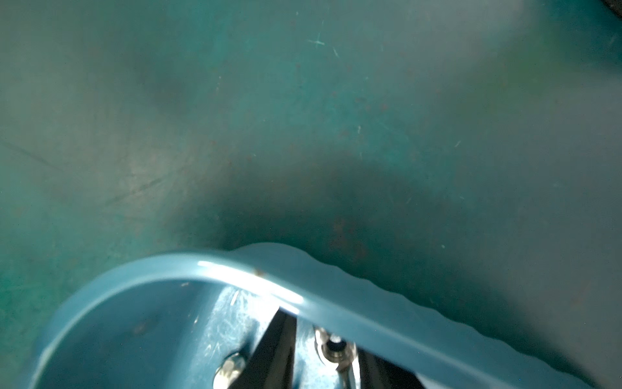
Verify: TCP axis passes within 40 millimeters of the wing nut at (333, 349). Yes.
